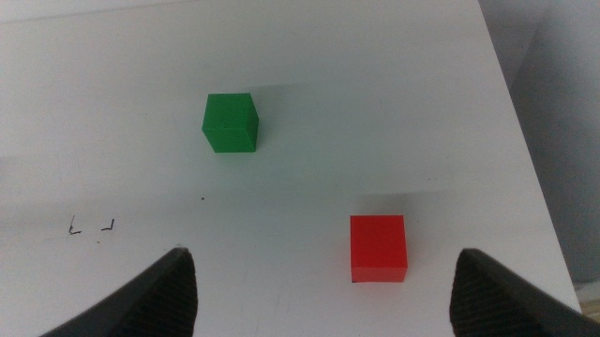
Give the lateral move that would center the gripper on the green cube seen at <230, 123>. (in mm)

That's 84 mm to the left.

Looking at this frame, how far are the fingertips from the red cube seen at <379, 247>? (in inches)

Looks like 10.4 in.

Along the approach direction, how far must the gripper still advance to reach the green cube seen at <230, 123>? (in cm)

Approximately 34.6 cm.

